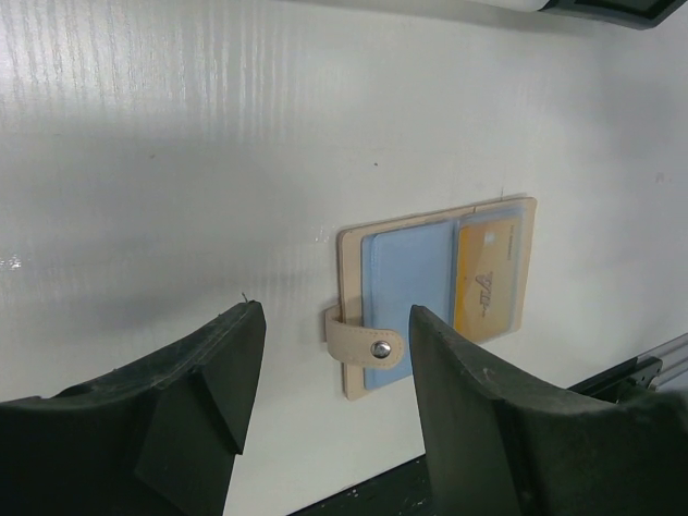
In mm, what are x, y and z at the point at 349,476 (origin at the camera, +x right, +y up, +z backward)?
(4, -143, -276)

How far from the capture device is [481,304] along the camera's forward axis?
11.47 inches

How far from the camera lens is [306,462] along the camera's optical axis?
252 mm

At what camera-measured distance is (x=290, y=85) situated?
0.19 metres

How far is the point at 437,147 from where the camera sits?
24.5 cm

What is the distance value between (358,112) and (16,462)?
19.6cm

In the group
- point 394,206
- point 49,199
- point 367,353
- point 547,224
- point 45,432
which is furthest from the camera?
point 547,224

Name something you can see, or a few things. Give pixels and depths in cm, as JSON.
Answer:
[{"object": "light blue card", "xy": [405, 290], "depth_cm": 25.1}, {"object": "orange-yellow card", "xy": [490, 284], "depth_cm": 29.1}]

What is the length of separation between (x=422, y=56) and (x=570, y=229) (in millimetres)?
202

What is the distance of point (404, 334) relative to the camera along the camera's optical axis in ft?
0.86

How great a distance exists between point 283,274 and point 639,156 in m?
0.35

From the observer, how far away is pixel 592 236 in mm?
362

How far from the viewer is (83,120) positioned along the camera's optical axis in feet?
0.50

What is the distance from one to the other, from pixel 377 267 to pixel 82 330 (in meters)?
0.14

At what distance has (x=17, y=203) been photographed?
0.490 feet

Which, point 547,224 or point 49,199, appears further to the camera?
point 547,224

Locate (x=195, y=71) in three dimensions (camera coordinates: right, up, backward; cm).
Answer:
(-5.9, 7.4, -16.9)

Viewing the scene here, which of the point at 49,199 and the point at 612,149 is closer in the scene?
the point at 49,199
